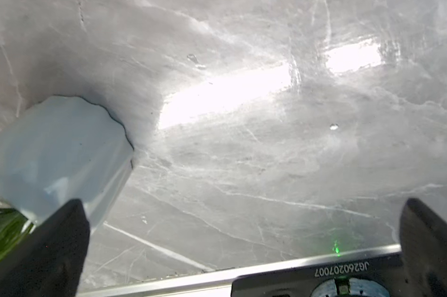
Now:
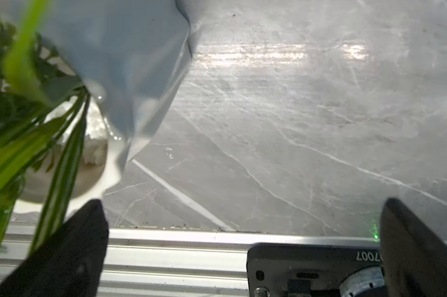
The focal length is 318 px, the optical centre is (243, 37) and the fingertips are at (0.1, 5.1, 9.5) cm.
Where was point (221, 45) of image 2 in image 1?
[151, 135]
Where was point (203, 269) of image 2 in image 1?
out of view
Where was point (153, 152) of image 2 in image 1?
[132, 222]
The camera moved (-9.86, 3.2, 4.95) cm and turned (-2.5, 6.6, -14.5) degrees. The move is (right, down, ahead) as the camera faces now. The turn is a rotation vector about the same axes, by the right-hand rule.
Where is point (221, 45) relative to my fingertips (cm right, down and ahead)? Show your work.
Match in image 1: (151, 135)
Lens distortion: small
With the camera's turn undone = (151, 135) rotated by (2.5, -6.6, 14.5) degrees = (90, 93)
Parallax in x = 90 − 221 = -131 px
Pixels from centre = 90 − 243 = -153 px
Depth = (focal length × move right − pixels from centre × move ahead) ÷ parallax = (318 × (-9.86) − (-153) × 4.95) ÷ (-131) = (-3135.48 − (-757.35)) ÷ (-131) = -2378.13 ÷ (-131) = 18.2 cm
Right of the camera = (x − centre x) × depth ÷ focal length = (221 − 243) × 18.2 ÷ 318 = -1.3 cm
Down from the camera = (y − centre y) × depth ÷ focal length = (45 − 37) × 18.2 ÷ 318 = 0.5 cm
From the fingertips = (right, down, depth) − fingertips = (-1.3, 0.5, 18.2) − (0.1, 5.1, 9.5) = (-1.4, -4.6, 8.7) cm
Between the fingers? no
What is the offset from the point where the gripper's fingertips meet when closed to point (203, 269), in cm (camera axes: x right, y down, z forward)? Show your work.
Match in image 1: out of view, so can't triangulate
Depth ≈ 25.5 cm
Right of the camera ≈ -3.2 cm
Down from the camera ≈ 17.4 cm
From the fingertips = (right, down, depth) − fingertips = (-3.2, 17.4, 25.5) − (0.1, 5.1, 9.5) = (-3.3, 12.3, 16.0) cm
Between the fingers? no
